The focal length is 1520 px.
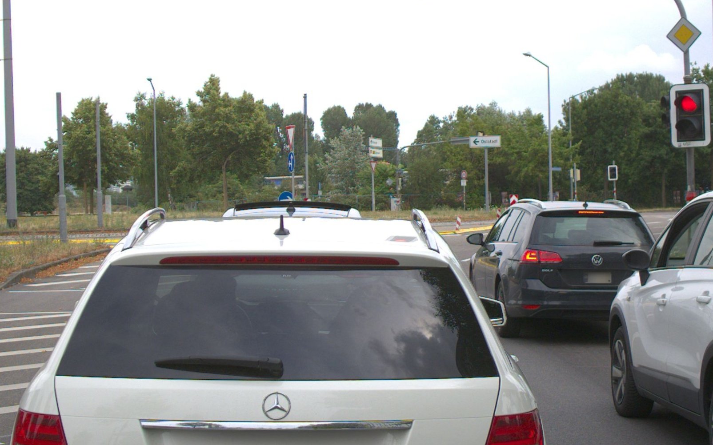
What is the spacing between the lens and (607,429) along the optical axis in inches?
398

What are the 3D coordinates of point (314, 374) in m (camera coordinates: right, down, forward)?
(-0.12, 0.43, 4.35)

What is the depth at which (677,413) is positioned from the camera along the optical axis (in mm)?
9298

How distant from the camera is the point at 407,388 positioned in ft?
14.3

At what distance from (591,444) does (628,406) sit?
128 cm

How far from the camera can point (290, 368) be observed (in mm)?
4369

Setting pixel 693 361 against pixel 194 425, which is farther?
pixel 693 361

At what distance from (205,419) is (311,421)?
0.97ft

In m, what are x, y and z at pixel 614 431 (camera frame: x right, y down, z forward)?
(1.68, 1.35, 9.93)

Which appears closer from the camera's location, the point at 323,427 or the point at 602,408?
the point at 323,427

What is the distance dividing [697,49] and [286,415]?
20813 mm

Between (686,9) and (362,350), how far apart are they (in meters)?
20.1

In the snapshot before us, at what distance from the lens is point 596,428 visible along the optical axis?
1017 centimetres

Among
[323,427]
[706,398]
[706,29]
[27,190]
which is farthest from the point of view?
[27,190]

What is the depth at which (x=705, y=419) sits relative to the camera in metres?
8.52

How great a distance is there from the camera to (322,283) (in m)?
4.56

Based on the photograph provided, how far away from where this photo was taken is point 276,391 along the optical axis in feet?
14.2

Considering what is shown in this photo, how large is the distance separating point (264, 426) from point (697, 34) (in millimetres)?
20888

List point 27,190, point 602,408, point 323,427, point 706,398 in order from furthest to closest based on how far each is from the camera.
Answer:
point 27,190, point 602,408, point 706,398, point 323,427

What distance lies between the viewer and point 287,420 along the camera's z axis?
427 centimetres

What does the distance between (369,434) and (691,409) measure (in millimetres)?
4890

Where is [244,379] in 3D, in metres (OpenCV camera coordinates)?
(-0.32, 0.44, 4.32)

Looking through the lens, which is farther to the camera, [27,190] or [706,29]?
[27,190]
